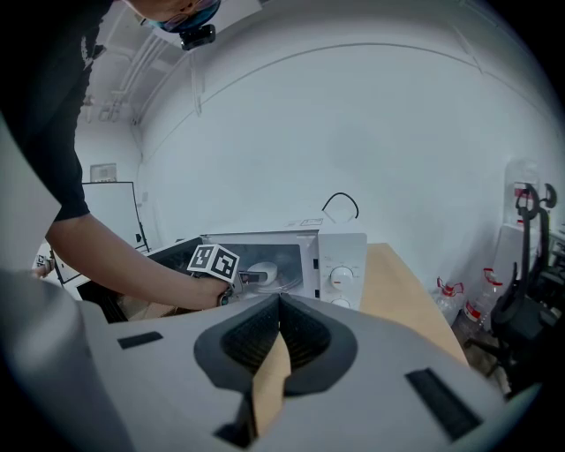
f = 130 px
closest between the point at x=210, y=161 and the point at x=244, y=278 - the point at x=244, y=278
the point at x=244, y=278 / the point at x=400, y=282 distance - 473 mm
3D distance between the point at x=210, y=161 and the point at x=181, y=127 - 680 mm
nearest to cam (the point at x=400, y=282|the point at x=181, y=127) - the point at x=400, y=282
